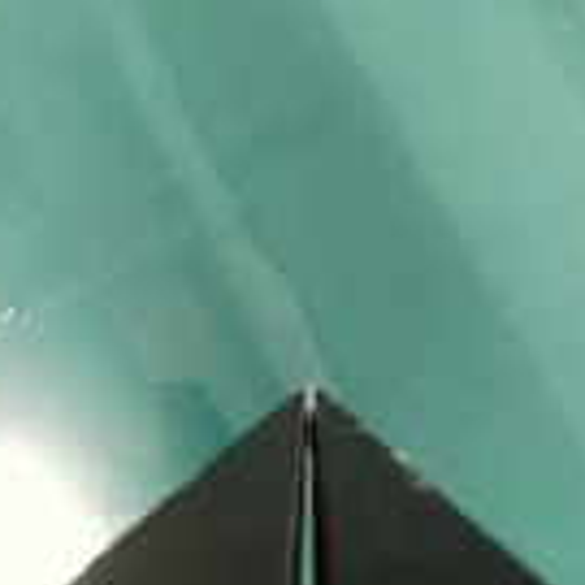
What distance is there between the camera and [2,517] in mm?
417

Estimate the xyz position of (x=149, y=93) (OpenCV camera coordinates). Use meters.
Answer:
(-0.062, -0.086, 0.449)

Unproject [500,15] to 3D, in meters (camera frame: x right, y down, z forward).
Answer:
(0.094, -0.126, 0.466)

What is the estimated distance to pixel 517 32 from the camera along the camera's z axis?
46.5 centimetres

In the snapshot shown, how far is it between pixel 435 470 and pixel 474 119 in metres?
0.154

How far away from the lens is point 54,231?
1.429 feet

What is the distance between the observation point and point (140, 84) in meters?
0.449

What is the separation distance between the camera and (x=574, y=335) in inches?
17.56

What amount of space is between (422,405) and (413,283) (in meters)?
0.051

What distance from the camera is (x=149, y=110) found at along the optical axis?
448mm

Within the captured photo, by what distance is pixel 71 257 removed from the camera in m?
0.434

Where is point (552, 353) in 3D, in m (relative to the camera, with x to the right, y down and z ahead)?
(0.111, 0.026, 0.444)

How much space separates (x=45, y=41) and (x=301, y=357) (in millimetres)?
175

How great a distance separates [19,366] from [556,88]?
0.262 m

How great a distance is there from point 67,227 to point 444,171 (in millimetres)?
163

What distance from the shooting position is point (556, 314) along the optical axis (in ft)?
1.466

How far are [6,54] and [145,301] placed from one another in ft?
0.405

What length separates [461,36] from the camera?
46.3cm
